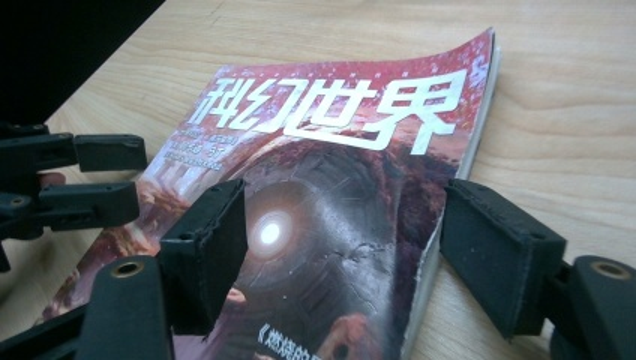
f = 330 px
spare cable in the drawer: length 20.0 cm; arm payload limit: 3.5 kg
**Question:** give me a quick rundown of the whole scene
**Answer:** A magazine with large white Chinese characters across a reddish cover lies face up on a light wood-grain surface. Black gripper fingers reach in from the bottom on both sides of it, and more black gripper-like parts show at the left edge. The top left corner is dark.

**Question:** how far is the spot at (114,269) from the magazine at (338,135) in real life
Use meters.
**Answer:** ~0.106 m

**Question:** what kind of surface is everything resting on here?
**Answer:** It's a light-coloured surface with a wood grain, like a tabletop.

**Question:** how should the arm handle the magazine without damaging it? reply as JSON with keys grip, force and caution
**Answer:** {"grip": "pinch across the spine or a closed edge", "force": "light to moderate", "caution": "the cover and pages can bend or crease, so don't lift by a single page"}

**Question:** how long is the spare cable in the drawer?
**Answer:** The spare cable is 20.0 cm long.

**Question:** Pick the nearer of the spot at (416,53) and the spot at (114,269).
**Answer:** The spot at (114,269).

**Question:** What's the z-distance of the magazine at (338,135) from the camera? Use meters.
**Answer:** 0.149 m, roughly.

